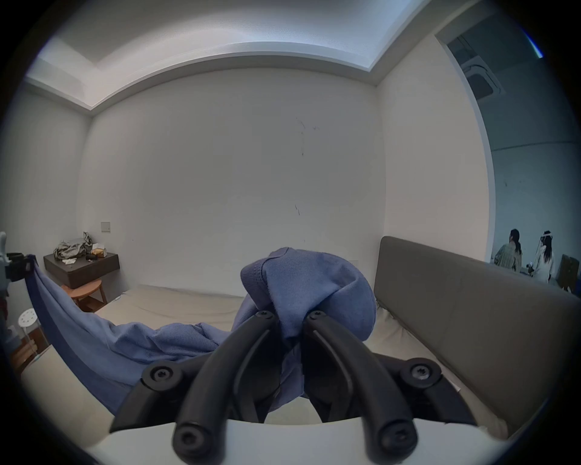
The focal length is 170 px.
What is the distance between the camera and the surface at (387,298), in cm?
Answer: 102.6
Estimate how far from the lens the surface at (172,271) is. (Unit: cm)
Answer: 111.8
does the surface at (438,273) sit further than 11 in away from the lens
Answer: Yes
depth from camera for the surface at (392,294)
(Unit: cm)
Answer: 97.7
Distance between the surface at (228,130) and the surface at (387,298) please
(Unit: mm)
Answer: 1631
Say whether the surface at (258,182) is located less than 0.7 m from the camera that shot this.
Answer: No
